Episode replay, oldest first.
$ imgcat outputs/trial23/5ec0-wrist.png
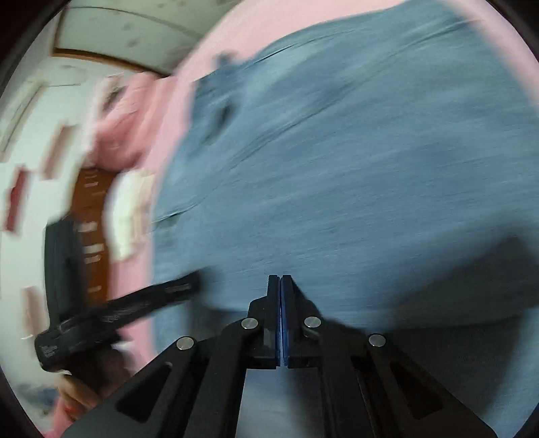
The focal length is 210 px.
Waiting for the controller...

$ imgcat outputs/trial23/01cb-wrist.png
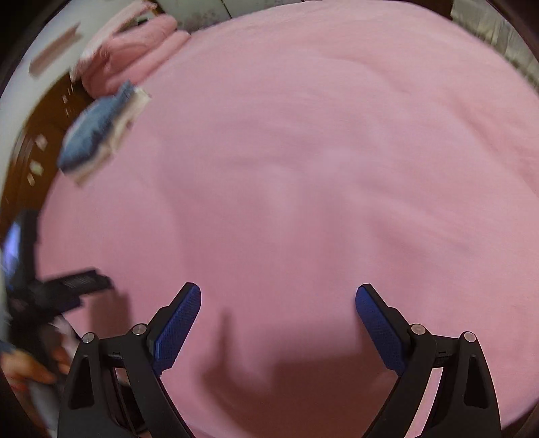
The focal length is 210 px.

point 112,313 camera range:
199 millimeters
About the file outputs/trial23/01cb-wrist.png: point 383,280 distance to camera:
130 millimeters
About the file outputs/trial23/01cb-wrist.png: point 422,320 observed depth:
111 millimeters
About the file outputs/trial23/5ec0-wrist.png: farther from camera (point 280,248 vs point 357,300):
point 280,248
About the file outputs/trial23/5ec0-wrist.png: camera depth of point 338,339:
63 millimeters
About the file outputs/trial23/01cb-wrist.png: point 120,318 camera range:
191 millimeters
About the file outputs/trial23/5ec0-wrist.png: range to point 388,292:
77 millimeters
